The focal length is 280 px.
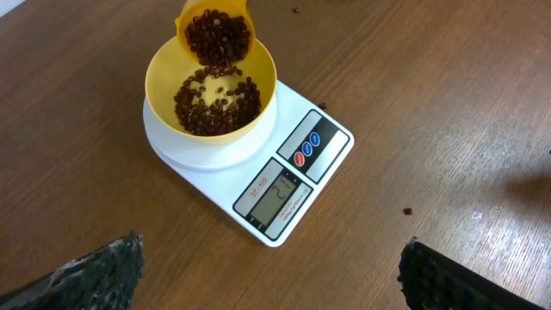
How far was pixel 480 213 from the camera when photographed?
304mm

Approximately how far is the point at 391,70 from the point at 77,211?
0.407 metres

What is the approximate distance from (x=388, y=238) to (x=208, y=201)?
0.196m

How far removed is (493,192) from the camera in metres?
0.312

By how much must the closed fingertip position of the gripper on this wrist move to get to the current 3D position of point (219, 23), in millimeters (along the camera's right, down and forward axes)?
(-43, -136, 121)

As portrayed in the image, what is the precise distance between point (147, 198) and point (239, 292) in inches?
5.49

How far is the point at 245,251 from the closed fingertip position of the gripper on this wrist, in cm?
20.5

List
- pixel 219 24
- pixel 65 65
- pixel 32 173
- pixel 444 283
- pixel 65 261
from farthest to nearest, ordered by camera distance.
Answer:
pixel 65 65 → pixel 32 173 → pixel 65 261 → pixel 219 24 → pixel 444 283

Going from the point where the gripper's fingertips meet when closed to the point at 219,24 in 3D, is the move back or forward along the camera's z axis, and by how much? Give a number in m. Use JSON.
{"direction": "forward", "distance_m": 0.121}

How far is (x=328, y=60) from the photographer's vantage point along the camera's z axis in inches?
14.38

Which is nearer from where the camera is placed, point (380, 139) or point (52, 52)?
point (380, 139)

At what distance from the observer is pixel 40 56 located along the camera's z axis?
362 millimetres

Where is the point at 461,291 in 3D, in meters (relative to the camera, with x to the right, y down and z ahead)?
(0.047, 0.034, 0.070)

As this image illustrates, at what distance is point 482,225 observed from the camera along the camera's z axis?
30.0 centimetres

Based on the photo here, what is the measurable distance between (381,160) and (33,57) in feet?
1.513

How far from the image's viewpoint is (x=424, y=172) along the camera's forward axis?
31.8cm

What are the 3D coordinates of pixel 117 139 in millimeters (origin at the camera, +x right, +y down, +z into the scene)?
(-185, -18, 325)

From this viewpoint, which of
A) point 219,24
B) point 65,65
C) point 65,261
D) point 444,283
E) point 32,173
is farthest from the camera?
point 65,65

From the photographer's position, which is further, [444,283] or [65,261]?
[65,261]

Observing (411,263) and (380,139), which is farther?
(380,139)

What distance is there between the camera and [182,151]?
28.1 cm

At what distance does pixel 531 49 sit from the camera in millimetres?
377

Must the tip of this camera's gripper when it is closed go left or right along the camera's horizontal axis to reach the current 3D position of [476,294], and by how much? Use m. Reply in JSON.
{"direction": "right", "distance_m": 0.048}

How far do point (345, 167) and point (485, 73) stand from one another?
235 millimetres

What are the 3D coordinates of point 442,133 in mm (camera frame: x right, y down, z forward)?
(201, -27, 335)

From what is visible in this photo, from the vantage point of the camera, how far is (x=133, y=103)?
13.43 inches

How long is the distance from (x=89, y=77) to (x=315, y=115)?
0.289 metres
